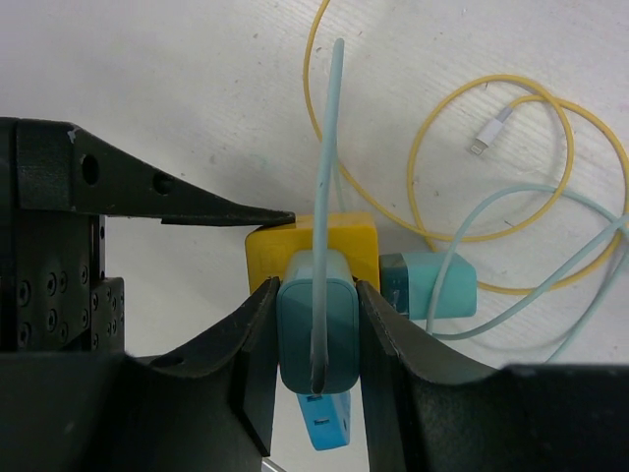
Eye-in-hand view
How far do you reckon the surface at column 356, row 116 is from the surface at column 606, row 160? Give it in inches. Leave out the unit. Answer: 5.6
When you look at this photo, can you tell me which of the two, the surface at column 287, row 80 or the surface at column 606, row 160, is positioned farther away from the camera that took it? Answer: surface at column 287, row 80
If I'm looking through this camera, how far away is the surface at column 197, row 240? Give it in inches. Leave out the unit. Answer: 11.8
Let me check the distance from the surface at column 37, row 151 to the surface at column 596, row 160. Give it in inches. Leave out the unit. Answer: 9.8
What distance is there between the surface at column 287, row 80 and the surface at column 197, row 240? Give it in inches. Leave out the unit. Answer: 5.4
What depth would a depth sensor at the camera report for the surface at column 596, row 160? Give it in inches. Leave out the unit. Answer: 8.2
